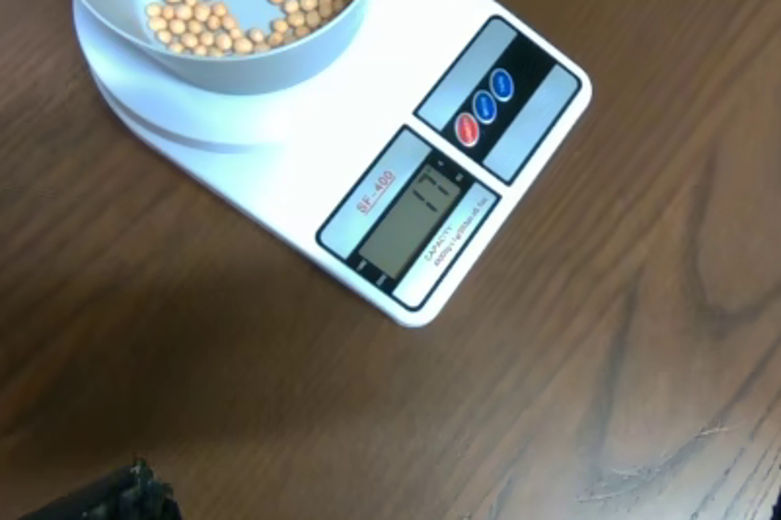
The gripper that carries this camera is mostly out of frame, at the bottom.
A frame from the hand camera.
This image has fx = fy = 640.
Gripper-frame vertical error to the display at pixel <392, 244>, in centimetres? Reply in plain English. The gripper's vertical error to the display at pixel <392, 244>, expressed in its own frame, is 3.2 centimetres down.
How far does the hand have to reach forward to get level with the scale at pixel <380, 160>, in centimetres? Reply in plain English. Ignoring sideways offset, the scale at pixel <380, 160> is ahead of the fingertips along the tool axis by 20.5 centimetres.
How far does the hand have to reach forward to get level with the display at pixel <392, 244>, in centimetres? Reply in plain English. Ignoring sideways offset, the display at pixel <392, 244> is ahead of the fingertips along the tool axis by 18.5 centimetres.
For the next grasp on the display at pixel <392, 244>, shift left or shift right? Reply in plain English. In the photo, the display at pixel <392, 244> is found to the left of the gripper.
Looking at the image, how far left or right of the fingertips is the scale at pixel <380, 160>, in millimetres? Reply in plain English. The left/right displacement of the scale at pixel <380, 160> relative to the tool tip is 43 millimetres to the left.
